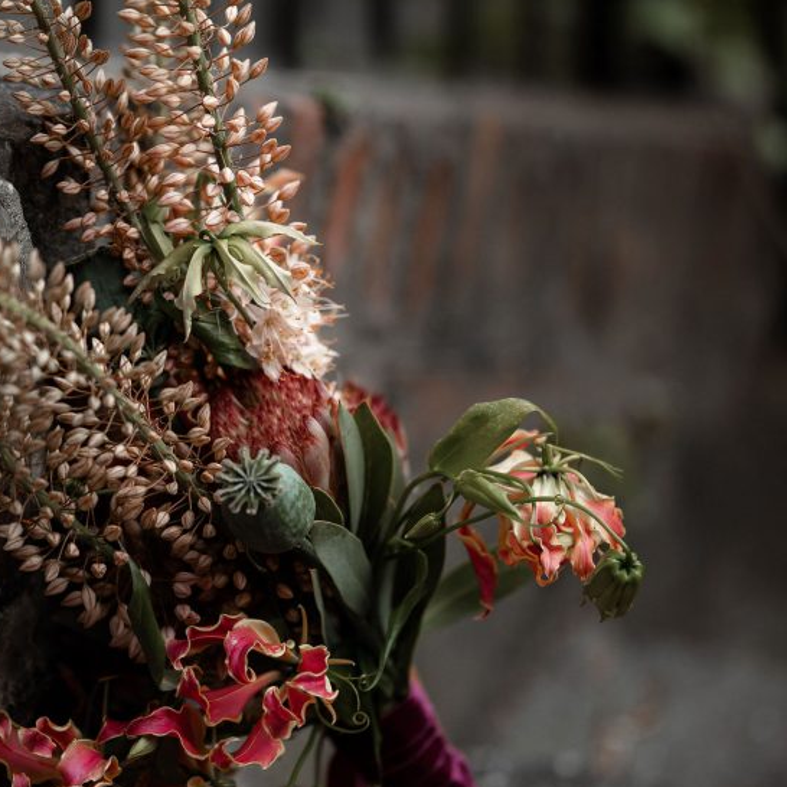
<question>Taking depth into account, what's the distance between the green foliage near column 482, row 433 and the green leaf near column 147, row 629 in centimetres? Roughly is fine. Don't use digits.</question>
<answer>Seventeen centimetres</answer>
